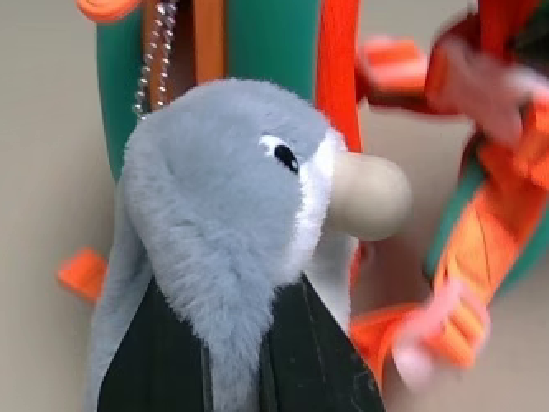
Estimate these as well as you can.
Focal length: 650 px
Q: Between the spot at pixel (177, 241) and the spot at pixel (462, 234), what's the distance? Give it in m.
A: 0.179 m
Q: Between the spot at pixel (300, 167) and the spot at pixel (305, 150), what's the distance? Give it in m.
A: 0.004 m
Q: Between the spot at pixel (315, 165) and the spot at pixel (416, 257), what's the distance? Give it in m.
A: 0.286 m
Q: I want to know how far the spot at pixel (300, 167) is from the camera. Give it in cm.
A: 11.3 cm
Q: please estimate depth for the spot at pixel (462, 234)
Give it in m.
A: 0.261 m
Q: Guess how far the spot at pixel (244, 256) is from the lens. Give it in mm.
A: 103 mm
